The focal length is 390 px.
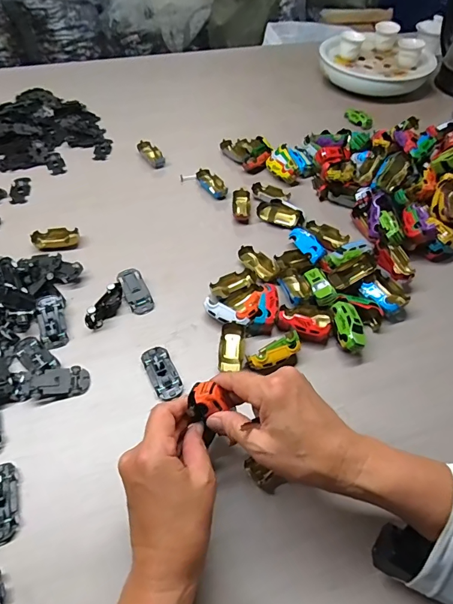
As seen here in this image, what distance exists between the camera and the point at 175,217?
0.623 meters

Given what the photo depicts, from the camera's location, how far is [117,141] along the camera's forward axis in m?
0.737

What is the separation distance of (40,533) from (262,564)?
198mm

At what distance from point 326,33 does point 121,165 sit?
1005 mm

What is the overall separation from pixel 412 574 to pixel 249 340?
0.265m

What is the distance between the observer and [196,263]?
0.561 meters

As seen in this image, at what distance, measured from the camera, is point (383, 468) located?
0.288 m

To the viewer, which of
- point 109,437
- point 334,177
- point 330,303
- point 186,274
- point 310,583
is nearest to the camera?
point 310,583

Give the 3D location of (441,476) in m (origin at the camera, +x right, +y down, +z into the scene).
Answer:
(0.162, 0.131, 0.296)

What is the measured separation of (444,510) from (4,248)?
0.589 metres

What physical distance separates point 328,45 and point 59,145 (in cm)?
62.3

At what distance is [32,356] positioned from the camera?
441 millimetres

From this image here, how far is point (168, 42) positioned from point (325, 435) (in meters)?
2.150

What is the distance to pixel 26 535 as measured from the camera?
1.144 feet

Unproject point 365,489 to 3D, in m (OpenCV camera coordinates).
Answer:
(0.100, 0.134, 0.282)

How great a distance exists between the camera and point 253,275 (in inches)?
20.73

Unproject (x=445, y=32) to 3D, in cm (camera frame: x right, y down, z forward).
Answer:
(49.3, -60.6, 88.7)

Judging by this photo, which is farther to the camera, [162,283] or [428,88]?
[428,88]

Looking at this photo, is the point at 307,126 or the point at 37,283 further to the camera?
the point at 307,126

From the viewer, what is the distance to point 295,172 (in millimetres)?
657

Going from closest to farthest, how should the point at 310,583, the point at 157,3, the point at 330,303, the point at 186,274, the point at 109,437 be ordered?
the point at 310,583 → the point at 109,437 → the point at 330,303 → the point at 186,274 → the point at 157,3

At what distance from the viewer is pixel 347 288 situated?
51.7 cm

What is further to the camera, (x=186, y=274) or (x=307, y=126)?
(x=307, y=126)
